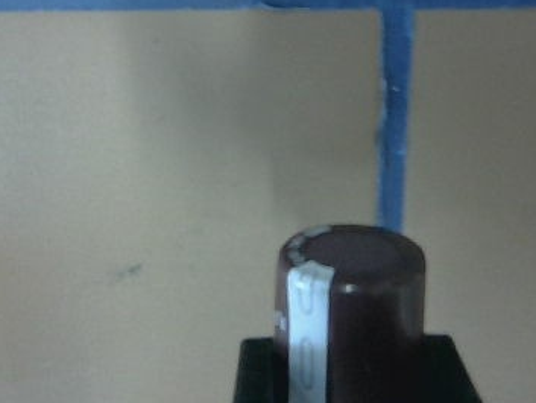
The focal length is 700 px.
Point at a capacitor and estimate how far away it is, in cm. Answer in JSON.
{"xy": [348, 345], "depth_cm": 13.8}
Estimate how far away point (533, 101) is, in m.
0.20
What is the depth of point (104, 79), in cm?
20.6
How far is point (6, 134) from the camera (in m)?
0.21
